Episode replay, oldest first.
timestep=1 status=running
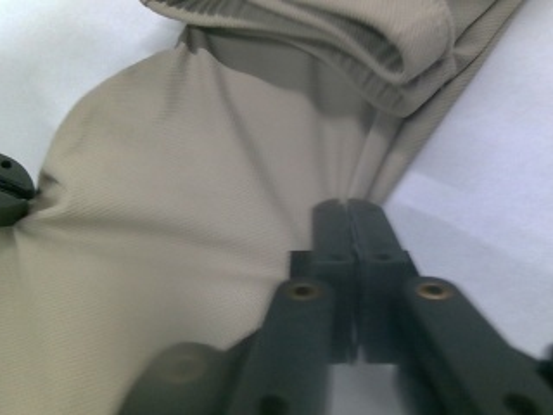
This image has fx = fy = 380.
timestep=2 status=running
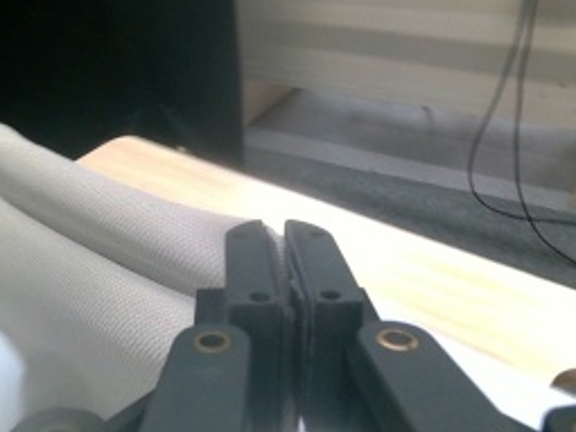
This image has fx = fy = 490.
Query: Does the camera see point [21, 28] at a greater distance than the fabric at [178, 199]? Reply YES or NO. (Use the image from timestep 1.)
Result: YES.
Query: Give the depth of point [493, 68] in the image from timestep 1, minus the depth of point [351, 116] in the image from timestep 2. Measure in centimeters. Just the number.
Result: -186.6
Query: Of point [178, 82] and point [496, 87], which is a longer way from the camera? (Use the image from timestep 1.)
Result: point [178, 82]
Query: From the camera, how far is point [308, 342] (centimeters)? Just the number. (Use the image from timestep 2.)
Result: 8.0
